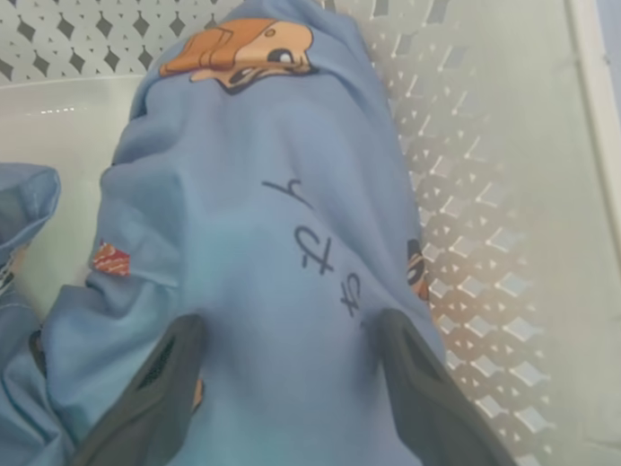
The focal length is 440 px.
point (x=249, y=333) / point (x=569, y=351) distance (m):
0.079
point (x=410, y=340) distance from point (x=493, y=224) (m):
0.046
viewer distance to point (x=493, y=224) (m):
0.122
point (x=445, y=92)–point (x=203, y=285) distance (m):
0.082
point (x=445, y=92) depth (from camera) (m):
0.122
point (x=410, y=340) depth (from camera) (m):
0.095
